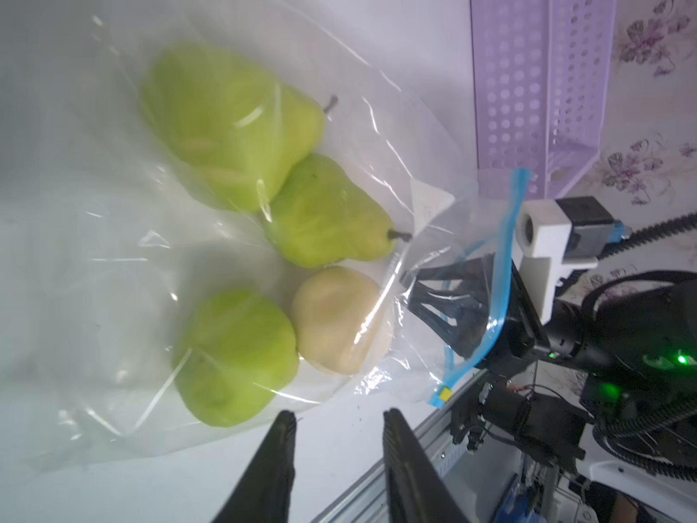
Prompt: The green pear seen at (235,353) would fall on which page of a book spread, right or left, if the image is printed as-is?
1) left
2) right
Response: 1

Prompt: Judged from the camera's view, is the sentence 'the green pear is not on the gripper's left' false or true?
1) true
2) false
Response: 2

